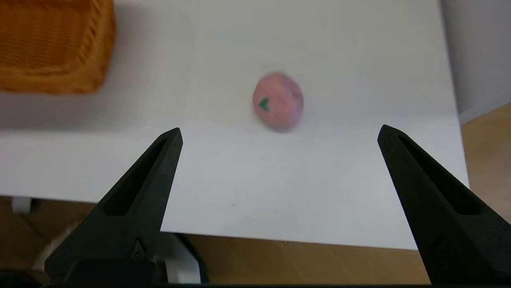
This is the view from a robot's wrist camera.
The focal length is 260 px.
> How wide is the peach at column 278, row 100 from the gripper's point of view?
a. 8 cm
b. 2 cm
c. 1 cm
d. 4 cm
a
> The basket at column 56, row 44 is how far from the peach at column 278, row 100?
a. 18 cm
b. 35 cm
b
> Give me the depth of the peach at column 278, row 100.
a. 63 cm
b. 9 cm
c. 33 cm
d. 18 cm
c
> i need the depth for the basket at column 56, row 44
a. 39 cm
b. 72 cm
a
